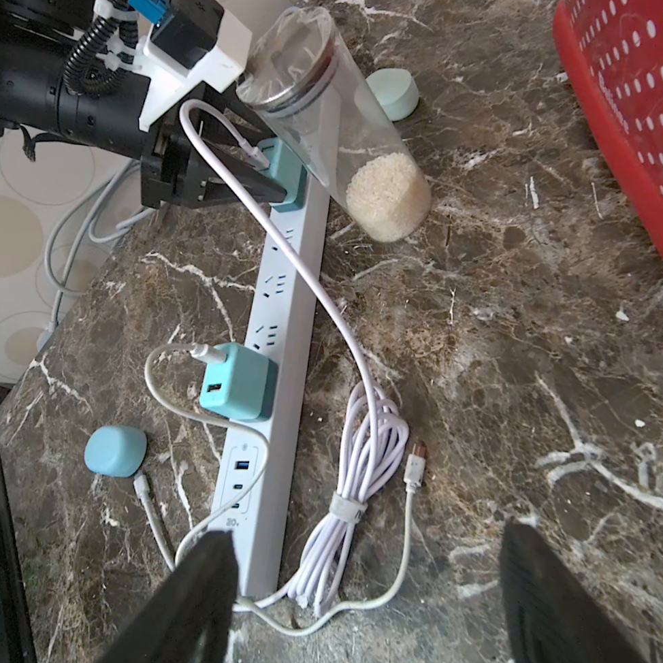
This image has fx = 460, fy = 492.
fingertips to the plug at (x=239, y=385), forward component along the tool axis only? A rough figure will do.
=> 17 cm
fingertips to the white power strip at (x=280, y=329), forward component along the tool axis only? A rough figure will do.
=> 24 cm
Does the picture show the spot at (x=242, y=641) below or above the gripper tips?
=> below
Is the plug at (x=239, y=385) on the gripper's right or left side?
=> left
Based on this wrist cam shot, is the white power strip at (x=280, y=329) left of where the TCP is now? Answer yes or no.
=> yes
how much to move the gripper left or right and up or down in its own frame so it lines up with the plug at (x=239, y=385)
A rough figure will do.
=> 8 cm left, 9 cm down
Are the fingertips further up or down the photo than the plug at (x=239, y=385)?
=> down
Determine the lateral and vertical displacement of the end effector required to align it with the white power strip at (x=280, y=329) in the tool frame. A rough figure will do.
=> 7 cm left, 9 cm down
